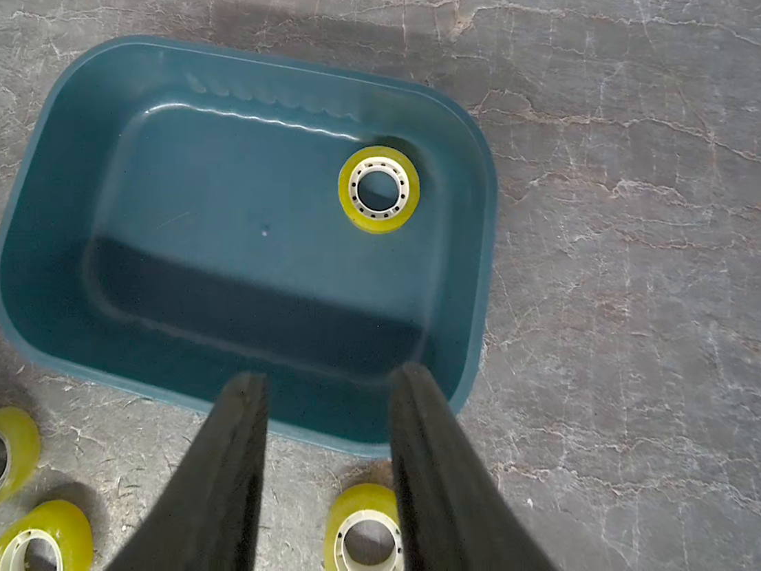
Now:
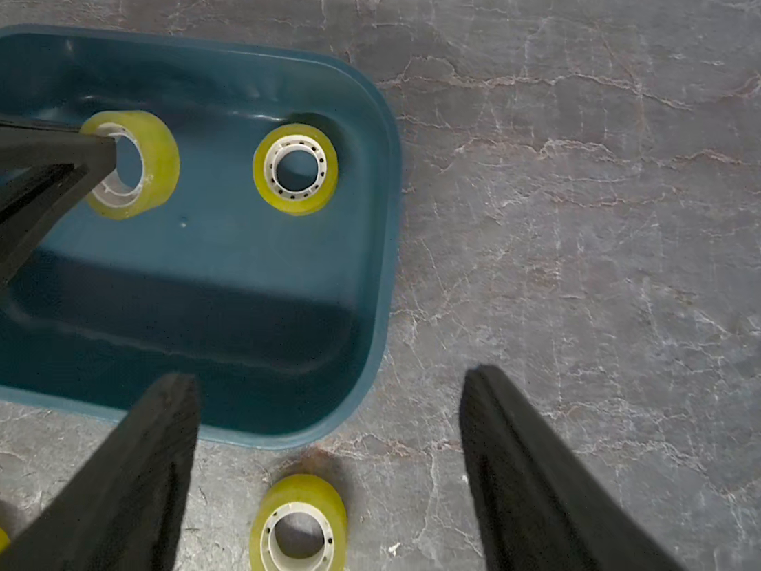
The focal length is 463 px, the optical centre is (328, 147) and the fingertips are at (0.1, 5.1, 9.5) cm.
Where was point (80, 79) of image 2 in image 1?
[171, 86]
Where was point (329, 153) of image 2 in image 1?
[412, 177]
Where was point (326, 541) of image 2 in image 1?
[395, 551]
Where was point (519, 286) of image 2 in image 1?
[588, 319]
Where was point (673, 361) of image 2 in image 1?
[739, 405]
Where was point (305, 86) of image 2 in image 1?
[391, 111]
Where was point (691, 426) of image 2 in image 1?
[755, 471]
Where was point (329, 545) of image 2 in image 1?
[398, 555]
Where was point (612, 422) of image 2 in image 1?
[676, 460]
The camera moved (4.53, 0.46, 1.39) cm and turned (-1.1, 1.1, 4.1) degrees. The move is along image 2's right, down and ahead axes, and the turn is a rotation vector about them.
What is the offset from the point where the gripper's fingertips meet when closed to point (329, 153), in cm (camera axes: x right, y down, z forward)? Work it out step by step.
Same point in image 1: (412, 177)
Lens distortion: small
Corrected for the turn = (412, 177) rotated by (1.1, -1.1, -4.1) degrees = (404, 162)
Shift in x = 404 - 329 = 75 px
Pixels from centre = 404 - 328 = 76 px
Depth = (focal length · move right - pixels from centre · move ahead) / shift = (463 · 4.53 - 76 · 1.39) / 75 = (2097.39 - 105.64) / 75 = 1991.75 / 75 = 26.6 cm
Right of the camera = (x - centre x) · depth / focal length = (329 - 328) · 26.6 / 463 = 0.1 cm
Down from the camera = (y - centre y) · depth / focal length = (153 - 147) · 26.6 / 463 = 0.3 cm
From the fingertips = (right, down, depth) - fingertips = (0.1, 0.3, 26.6) - (0.1, 5.1, 9.5) = (0.0, -4.8, 17.1) cm
Would closing now pinch that exact spot? no
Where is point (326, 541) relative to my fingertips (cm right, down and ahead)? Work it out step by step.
Same point in image 1: (395, 551)
Lens distortion: small
Corrected for the turn = (395, 551) rotated by (1.1, -1.1, -4.1) degrees = (413, 529)
Shift in x = 413 - 326 = 87 px
Pixels from centre = 413 - 328 = 85 px
Depth = (focal length · move right - pixels from centre · move ahead) / shift = (463 · 4.53 - 85 · 1.39) / 87 = (2097.39 - 118.15) / 87 = 1979.24 / 87 = 22.7 cm
Right of the camera ≈ -0.1 cm
Down from the camera ≈ 18.0 cm
From the fingertips = (right, down, depth) - fingertips = (-0.1, 18.0, 22.7) - (0.1, 5.1, 9.5) = (-0.2, 12.9, 13.2) cm
Would closing now pinch that exact spot? no
